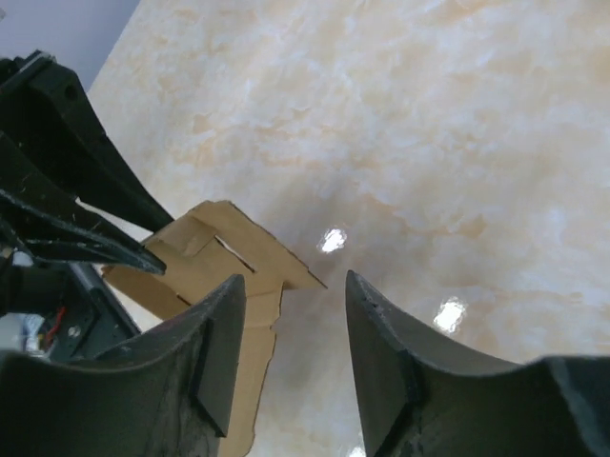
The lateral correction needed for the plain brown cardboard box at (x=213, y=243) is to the left.
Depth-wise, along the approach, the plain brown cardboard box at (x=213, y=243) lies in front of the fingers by 6cm.
